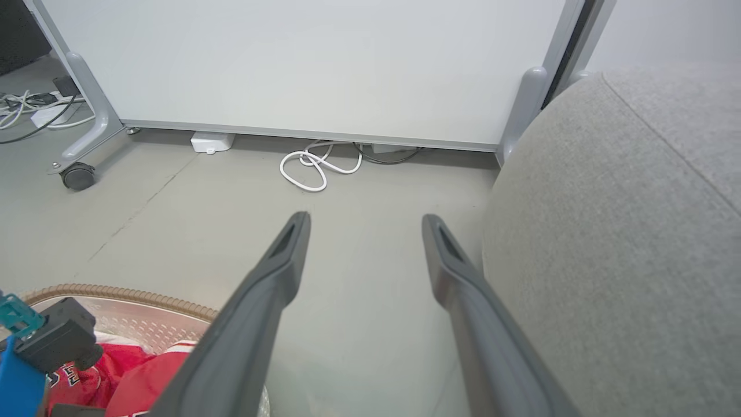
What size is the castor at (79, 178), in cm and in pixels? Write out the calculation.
True size ≈ 6.1 cm
Edges: (72, 163), (85, 189)
Apparent size = √((85 - 72)² + (189 - 163)²) = 29 px
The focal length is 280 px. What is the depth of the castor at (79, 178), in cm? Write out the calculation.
Depth = focal length · true size / apparent size = 280 · 6.1 / 29 = 58.9 cm
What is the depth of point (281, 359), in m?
0.381
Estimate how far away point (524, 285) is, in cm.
22.6
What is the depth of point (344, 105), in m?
0.592
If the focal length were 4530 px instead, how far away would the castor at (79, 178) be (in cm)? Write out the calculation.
Depth = focal length · true size / apparent size = 4530 · 6.1 / 29 = 952.9 cm
